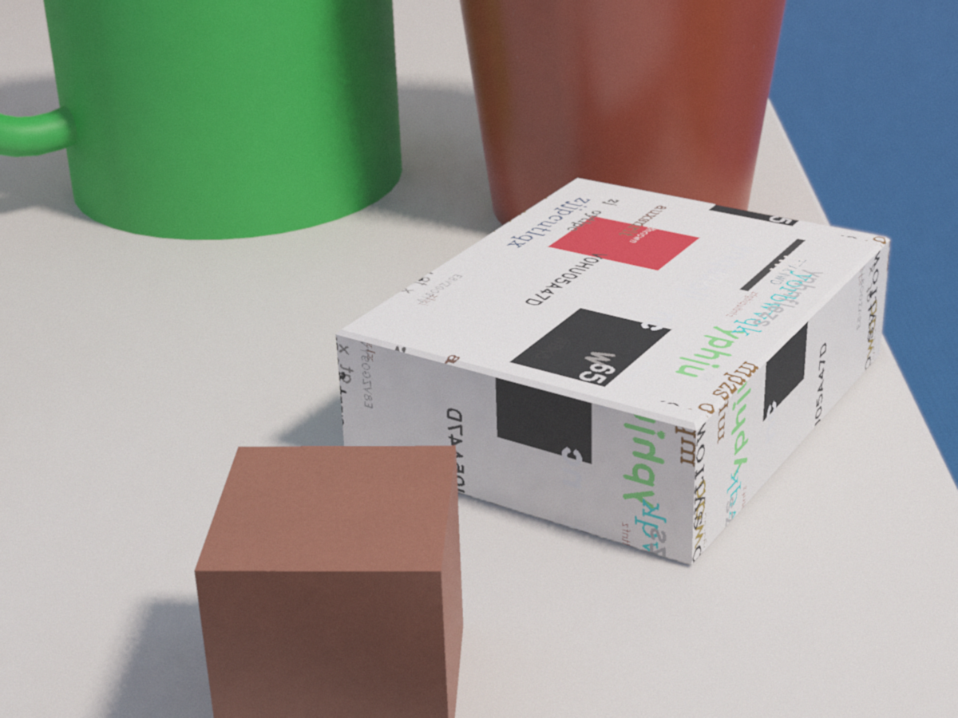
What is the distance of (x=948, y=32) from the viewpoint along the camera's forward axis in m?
3.524

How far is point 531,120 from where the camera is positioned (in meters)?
0.372

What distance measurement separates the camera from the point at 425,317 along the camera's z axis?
29.3 centimetres

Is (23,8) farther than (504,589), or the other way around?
(23,8)

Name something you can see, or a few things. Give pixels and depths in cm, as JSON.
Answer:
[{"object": "box", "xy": [621, 359], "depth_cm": 27.6}]

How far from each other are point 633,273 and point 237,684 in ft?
0.401

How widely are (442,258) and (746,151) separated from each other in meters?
0.076

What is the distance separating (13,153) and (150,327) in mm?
75

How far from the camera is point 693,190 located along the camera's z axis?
1.236 feet

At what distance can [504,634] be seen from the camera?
0.253 m

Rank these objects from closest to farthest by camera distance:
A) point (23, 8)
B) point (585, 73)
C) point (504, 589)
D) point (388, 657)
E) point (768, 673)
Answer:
point (388, 657) → point (768, 673) → point (504, 589) → point (585, 73) → point (23, 8)

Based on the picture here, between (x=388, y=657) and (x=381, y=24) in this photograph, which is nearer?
(x=388, y=657)

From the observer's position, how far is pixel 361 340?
28.7 cm

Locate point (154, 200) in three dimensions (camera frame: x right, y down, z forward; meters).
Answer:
(-0.079, -0.039, 0.396)

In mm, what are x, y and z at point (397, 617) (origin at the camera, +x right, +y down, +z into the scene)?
(-11, 34, 215)

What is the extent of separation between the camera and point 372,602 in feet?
0.703

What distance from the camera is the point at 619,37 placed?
0.352 metres

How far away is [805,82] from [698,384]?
3.087 metres
